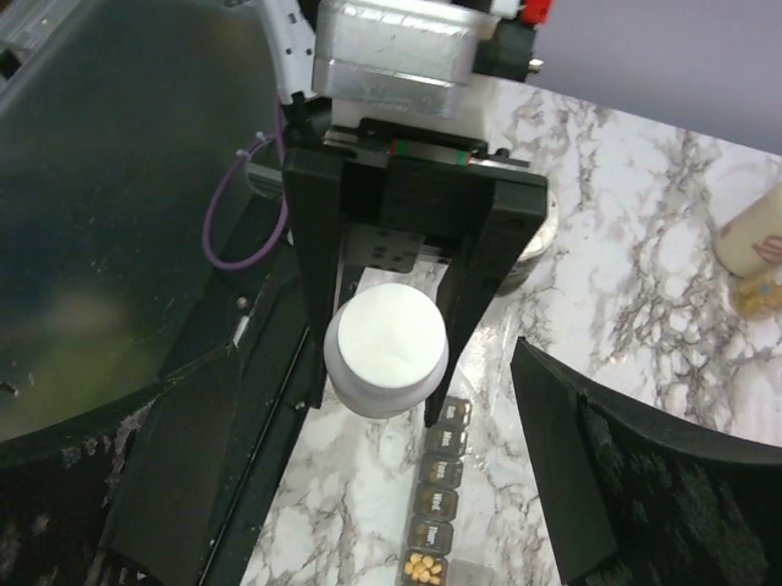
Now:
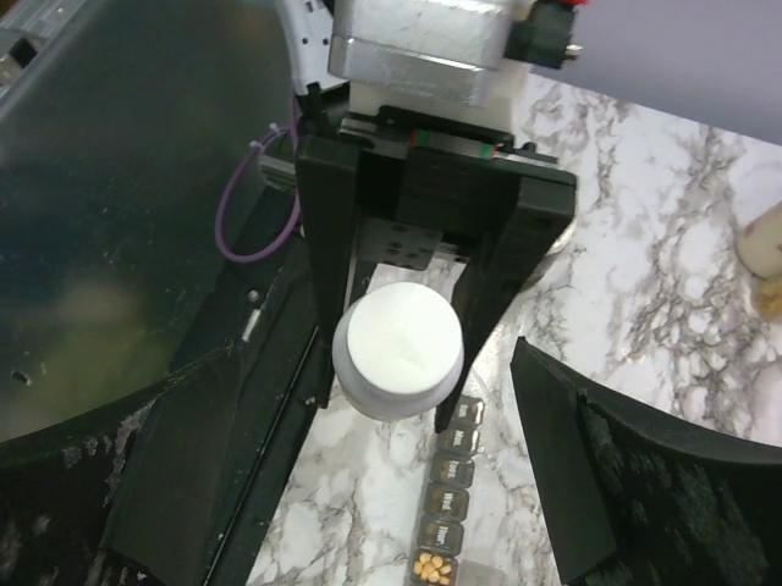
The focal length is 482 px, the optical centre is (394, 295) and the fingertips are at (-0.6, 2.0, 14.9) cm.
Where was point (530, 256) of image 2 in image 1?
[508, 256]
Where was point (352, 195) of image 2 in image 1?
[337, 203]
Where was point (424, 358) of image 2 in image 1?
[411, 354]
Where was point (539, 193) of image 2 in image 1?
[512, 195]
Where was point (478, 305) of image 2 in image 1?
[460, 303]
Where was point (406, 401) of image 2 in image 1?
[394, 395]
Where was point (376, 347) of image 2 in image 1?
[366, 345]
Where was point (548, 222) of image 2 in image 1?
[521, 223]
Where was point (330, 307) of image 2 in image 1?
[320, 309]
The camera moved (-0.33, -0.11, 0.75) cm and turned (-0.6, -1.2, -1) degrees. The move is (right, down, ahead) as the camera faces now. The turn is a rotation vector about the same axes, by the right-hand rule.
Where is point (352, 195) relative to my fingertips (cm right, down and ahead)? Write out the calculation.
Match in image 1: (337, 203)
Lens distortion: small
Corrected for the turn = (337, 203) rotated by (0.6, 1.2, 1) degrees = (349, 197)
Shift in x = 349 - 352 = -3 px, too small to triangulate
Depth ~ 16.7 cm
Right of the camera = (x - centre x) * depth / focal length = (352 - 394) * 16.7 / 482 = -1.5 cm
Down from the camera = (y - centre y) * depth / focal length = (195 - 295) * 16.7 / 482 = -3.5 cm
Offset = (right, down, depth) - fingertips = (-1.5, -3.5, 16.7) - (-0.6, 2.0, 14.9) = (-0.9, -5.5, 1.8) cm
Between the fingers? no
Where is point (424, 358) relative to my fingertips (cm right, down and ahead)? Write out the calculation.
Match in image 1: (411, 354)
Lens distortion: small
Corrected for the turn = (411, 354) rotated by (0.6, 1.2, 1) degrees = (420, 349)
Shift in y = 349 - 358 = -9 px, too small to triangulate
Depth ~ 15.9 cm
Right of the camera = (x - centre x) * depth / focal length = (424 - 394) * 15.9 / 482 = 1.0 cm
Down from the camera = (y - centre y) * depth / focal length = (358 - 295) * 15.9 / 482 = 2.1 cm
Offset = (right, down, depth) - fingertips = (1.0, 2.1, 15.9) - (-0.6, 2.0, 14.9) = (1.6, 0.1, 1.0) cm
Between the fingers? maybe
